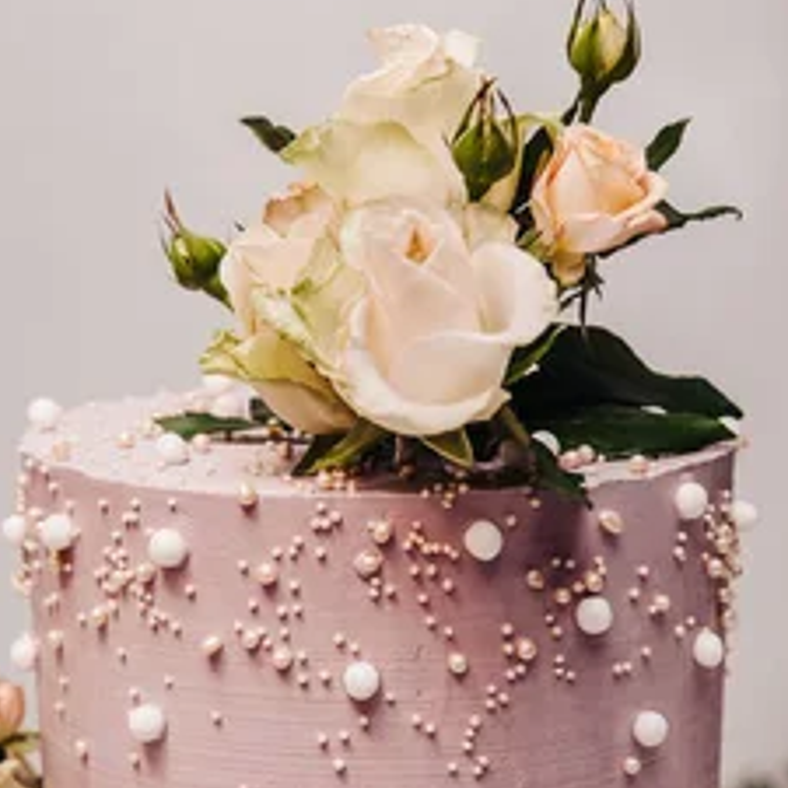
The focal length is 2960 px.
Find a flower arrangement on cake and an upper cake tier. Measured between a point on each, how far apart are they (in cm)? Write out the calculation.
Flower arrangement on cake: at (453, 274), depth ~ 68.4 cm
Upper cake tier: at (372, 730), depth ~ 73.9 cm
Difference across the image ~ 10.6 cm
Depth difference = 73.9 - 68.4 = 5.5 cm
Total distance = sqrt(difference across the image**2 + depth difference**2) = sqrt(10.6**2 + 5.5**2) = 11.9 cm
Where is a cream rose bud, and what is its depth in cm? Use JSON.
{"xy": [436, 313], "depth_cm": 68.2}
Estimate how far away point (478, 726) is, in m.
0.74
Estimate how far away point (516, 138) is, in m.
0.71
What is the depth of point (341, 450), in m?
0.72
